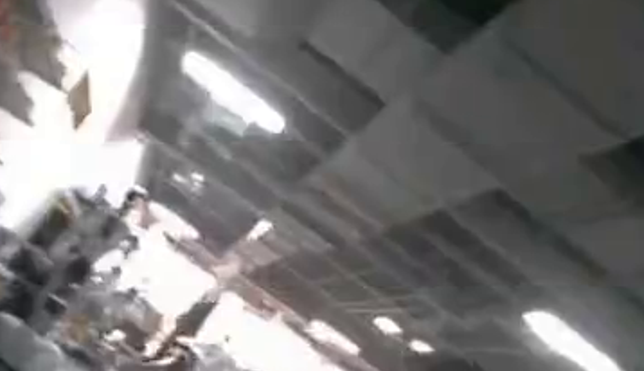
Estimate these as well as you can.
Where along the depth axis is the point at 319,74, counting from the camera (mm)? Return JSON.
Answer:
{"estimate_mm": 5948}
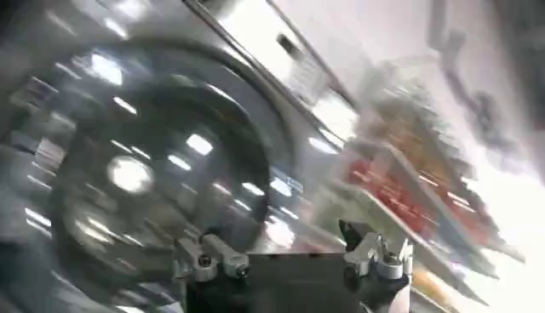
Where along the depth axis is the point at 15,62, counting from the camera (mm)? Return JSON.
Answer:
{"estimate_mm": 436}
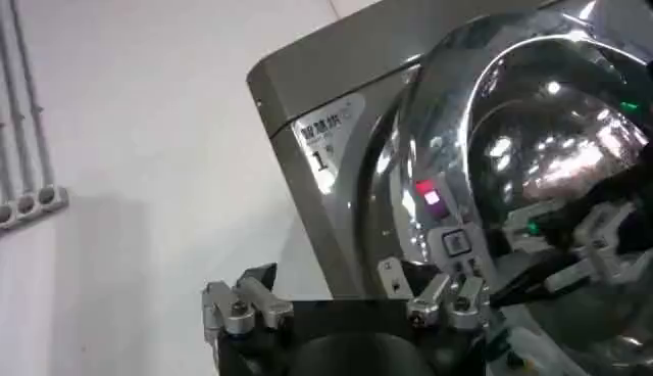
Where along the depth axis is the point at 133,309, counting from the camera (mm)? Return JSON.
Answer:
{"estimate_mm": 1298}
